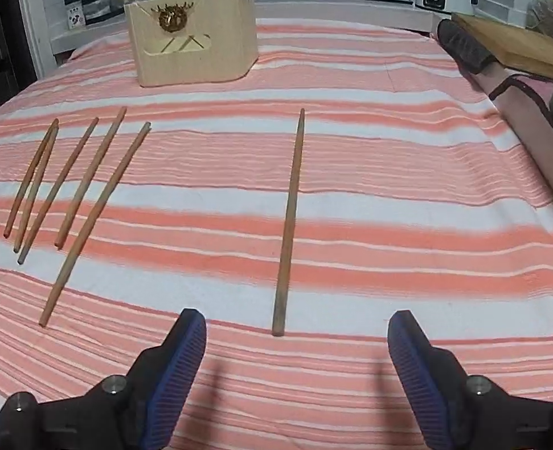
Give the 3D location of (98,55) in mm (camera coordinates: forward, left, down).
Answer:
(659, 414, -383)

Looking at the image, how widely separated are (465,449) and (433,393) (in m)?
0.019

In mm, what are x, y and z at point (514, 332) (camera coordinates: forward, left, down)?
(142, -120, 56)

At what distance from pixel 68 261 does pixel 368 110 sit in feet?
0.970

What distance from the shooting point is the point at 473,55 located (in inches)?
14.15

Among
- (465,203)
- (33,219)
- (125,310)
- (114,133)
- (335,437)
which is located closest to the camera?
(335,437)

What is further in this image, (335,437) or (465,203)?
(465,203)

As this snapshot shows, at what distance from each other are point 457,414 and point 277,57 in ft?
1.678

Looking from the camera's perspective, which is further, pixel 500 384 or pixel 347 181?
pixel 347 181

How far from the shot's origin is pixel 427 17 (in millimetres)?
596

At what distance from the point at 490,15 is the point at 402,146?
761 millimetres

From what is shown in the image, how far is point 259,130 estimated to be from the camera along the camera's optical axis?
1.022 ft

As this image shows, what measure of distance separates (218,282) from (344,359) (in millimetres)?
80

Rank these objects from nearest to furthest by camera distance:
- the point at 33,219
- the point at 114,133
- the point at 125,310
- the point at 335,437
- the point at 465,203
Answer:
the point at 335,437 < the point at 125,310 < the point at 465,203 < the point at 33,219 < the point at 114,133

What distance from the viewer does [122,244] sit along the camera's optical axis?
0.708ft

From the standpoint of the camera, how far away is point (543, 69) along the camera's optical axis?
26.5 centimetres

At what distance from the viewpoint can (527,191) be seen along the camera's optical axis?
0.213 metres

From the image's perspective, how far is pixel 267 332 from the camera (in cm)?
16.4

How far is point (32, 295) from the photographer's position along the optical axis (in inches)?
7.25

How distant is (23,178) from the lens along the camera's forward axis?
293 millimetres

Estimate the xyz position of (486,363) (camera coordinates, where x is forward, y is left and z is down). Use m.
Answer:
(0.135, -0.098, 0.066)

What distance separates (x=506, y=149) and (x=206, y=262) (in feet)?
0.874

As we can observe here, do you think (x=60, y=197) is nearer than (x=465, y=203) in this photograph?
No
